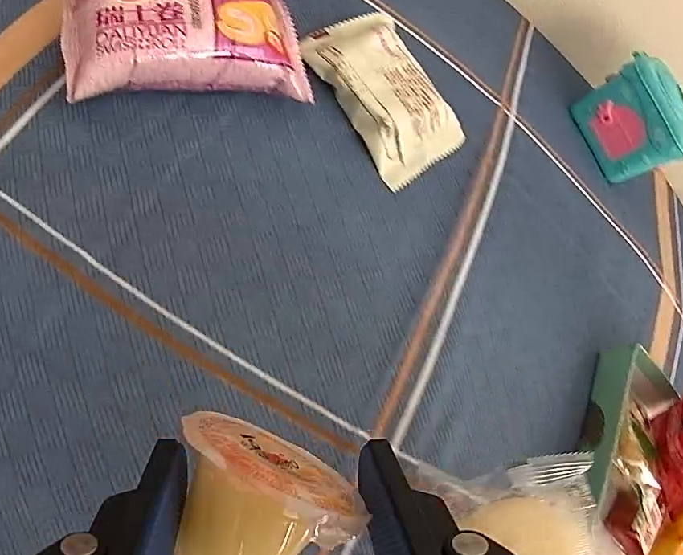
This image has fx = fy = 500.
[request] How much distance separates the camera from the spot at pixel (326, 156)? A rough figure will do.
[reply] 0.22 meters
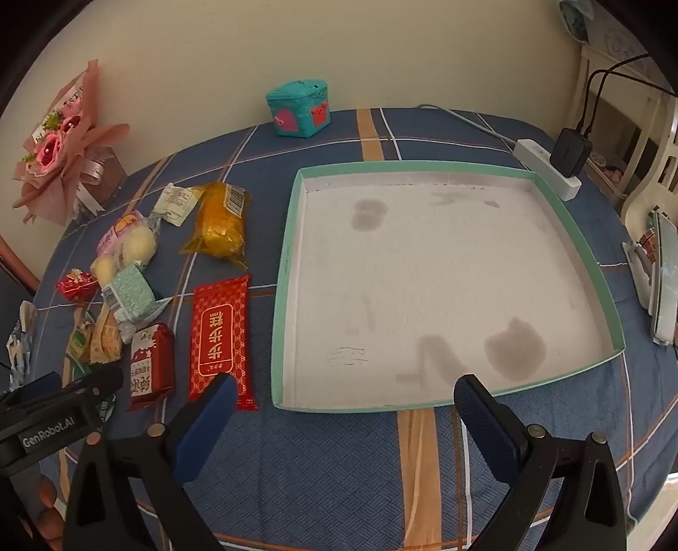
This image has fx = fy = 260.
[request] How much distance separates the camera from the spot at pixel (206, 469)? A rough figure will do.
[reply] 0.15 meters
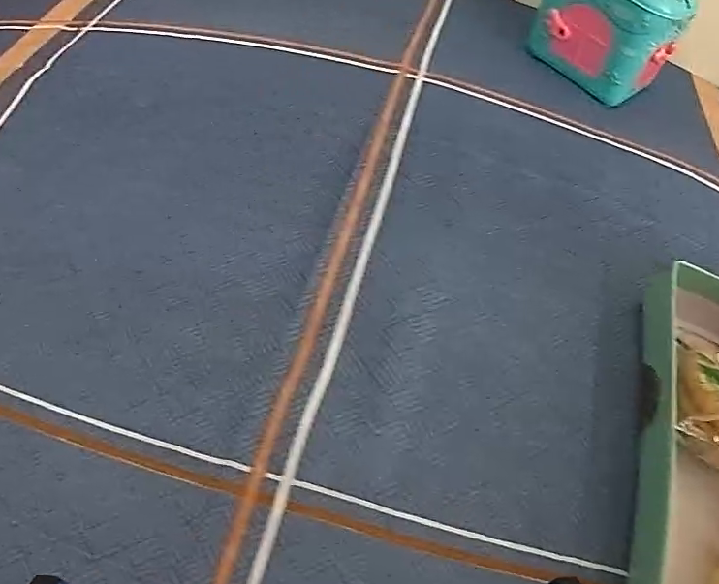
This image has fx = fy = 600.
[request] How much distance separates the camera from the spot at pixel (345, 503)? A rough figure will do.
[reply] 0.18 meters
